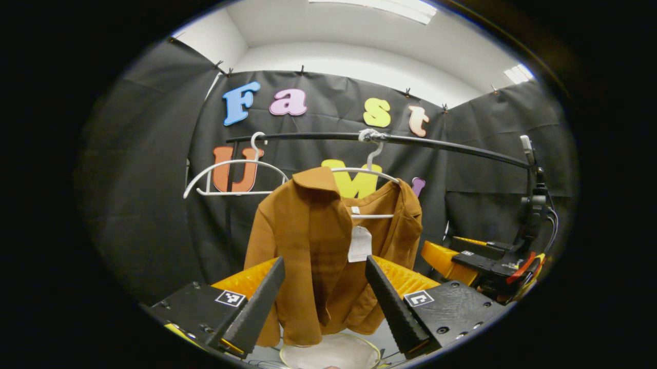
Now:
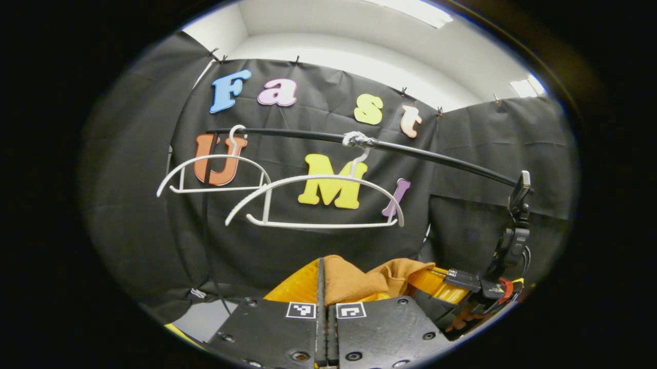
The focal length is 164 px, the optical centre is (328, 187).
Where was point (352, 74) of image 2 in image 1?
[356, 80]
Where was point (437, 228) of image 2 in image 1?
[456, 225]
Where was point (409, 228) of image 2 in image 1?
[428, 227]
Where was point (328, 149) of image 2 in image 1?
[343, 154]
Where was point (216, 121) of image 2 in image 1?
[231, 133]
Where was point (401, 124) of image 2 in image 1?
[410, 124]
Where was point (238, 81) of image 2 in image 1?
[248, 93]
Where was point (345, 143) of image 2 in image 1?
[360, 139]
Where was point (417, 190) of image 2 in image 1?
[432, 188]
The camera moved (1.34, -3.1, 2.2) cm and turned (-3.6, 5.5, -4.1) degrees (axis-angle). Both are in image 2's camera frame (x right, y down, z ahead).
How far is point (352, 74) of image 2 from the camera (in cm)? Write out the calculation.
In image 1: (356, 80)
Lens distortion: too large to triangulate
Depth by eye ≈ 83.2 cm
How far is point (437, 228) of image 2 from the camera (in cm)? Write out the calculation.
In image 1: (456, 225)
Lens distortion: too large to triangulate
Depth by eye ≈ 86.7 cm
